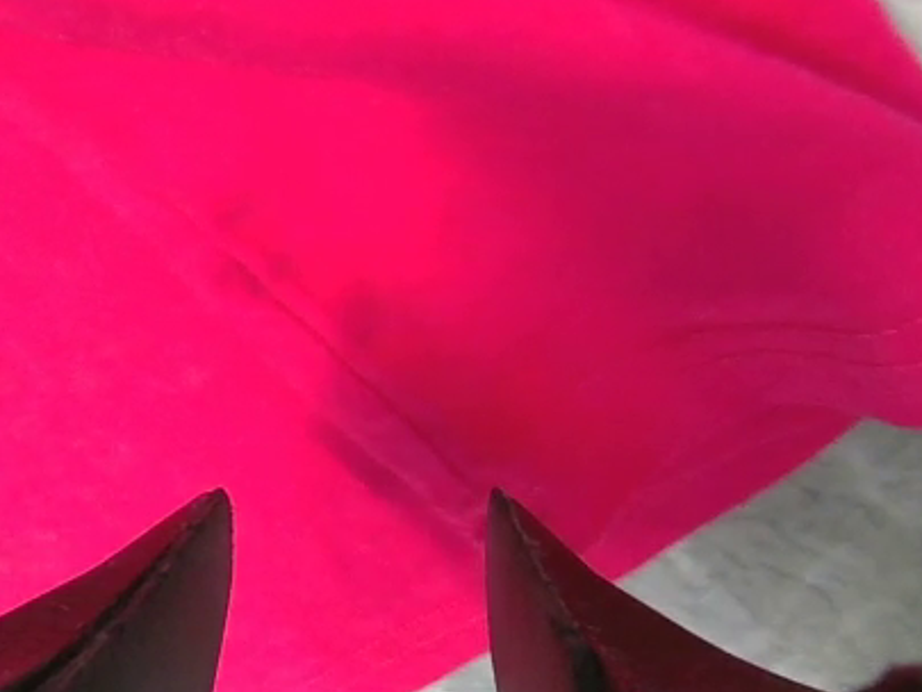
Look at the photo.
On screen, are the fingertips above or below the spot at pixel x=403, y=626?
above
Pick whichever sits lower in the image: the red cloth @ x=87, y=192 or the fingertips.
the fingertips
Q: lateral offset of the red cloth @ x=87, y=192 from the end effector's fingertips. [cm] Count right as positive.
-4.5
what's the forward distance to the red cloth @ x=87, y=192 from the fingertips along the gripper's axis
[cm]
4.0
